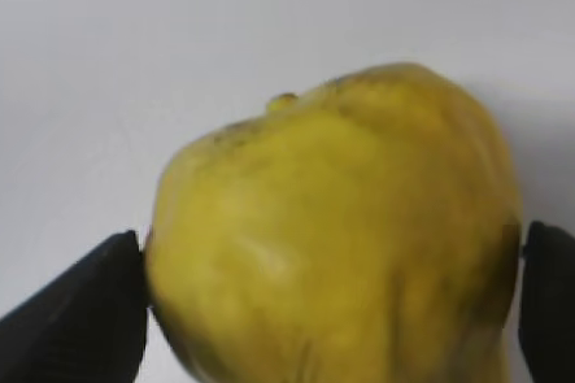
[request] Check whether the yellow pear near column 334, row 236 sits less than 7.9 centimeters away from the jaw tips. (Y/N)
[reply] Y
